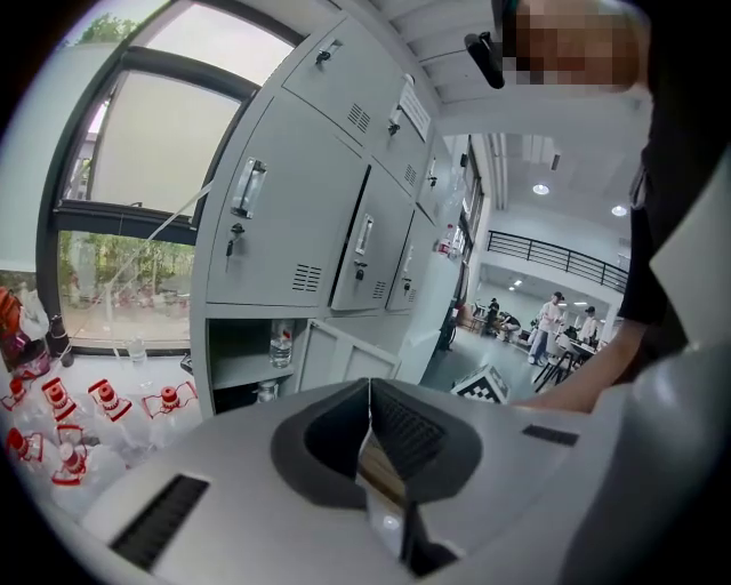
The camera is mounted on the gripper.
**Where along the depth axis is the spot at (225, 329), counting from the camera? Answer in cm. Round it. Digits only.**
54

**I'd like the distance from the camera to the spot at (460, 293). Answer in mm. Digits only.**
2509

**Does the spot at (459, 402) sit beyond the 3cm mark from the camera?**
Yes

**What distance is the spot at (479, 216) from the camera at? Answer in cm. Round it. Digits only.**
443

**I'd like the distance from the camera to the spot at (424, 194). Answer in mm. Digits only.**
671

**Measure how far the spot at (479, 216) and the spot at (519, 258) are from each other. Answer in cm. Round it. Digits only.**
171

